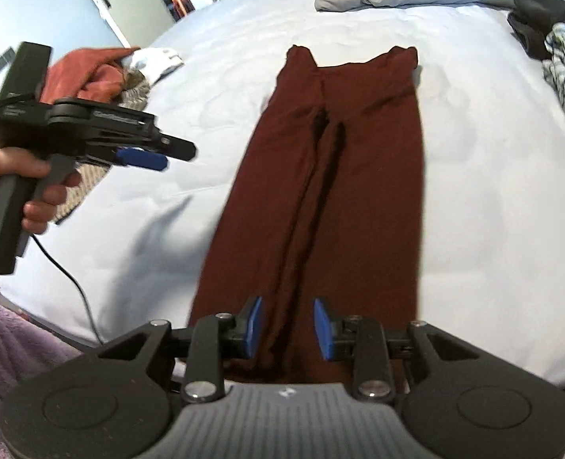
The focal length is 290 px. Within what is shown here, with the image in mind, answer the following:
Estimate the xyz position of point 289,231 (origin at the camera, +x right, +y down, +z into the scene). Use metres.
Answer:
(0.006, 0.002, 0.279)

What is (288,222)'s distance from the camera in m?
0.284

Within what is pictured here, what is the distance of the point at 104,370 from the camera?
56 millimetres

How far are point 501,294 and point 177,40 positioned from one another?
1268 millimetres

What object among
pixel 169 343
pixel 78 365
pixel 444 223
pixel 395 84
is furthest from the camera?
pixel 395 84

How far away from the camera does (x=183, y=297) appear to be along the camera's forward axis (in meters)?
0.296

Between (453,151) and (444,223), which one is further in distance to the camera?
(453,151)

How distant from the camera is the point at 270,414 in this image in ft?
0.158

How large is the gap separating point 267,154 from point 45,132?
0.809ft

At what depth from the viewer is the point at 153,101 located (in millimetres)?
621

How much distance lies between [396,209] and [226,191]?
20.2 centimetres

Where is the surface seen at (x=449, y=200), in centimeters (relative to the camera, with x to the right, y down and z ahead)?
(16.2, -2.9, 25.5)

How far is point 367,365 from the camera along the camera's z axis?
0.215ft

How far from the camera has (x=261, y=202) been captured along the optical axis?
310 mm

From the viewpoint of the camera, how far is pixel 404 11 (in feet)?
1.748

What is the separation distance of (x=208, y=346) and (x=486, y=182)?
11.73 inches

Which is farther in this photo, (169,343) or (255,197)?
(255,197)

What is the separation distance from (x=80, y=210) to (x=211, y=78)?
0.388 meters

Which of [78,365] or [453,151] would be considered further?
[453,151]

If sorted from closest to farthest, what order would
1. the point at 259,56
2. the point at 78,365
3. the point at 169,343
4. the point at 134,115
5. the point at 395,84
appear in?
1. the point at 78,365
2. the point at 169,343
3. the point at 134,115
4. the point at 395,84
5. the point at 259,56

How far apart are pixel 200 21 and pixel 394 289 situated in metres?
1.367

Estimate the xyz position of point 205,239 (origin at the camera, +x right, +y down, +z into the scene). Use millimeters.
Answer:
(-87, 11, 329)

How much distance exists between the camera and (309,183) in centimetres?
30.5
